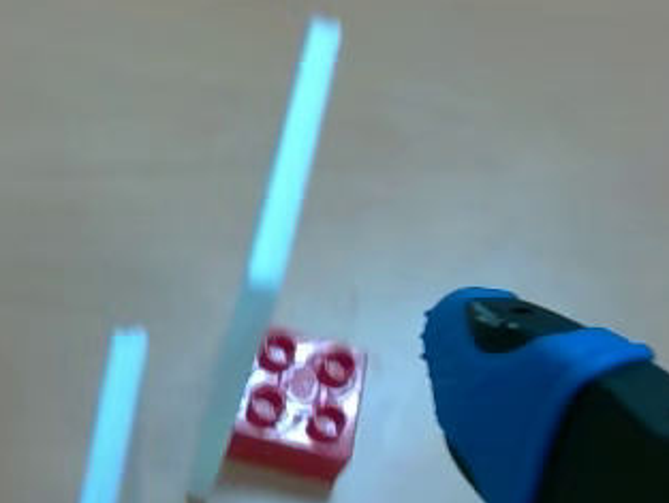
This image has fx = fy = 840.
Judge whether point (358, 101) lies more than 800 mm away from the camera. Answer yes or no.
No
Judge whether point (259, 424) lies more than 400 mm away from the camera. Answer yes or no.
No
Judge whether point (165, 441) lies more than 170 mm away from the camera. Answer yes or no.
Yes
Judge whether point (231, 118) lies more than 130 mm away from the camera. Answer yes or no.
Yes
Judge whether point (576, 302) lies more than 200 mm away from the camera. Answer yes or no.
Yes
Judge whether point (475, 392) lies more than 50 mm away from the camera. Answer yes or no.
Yes
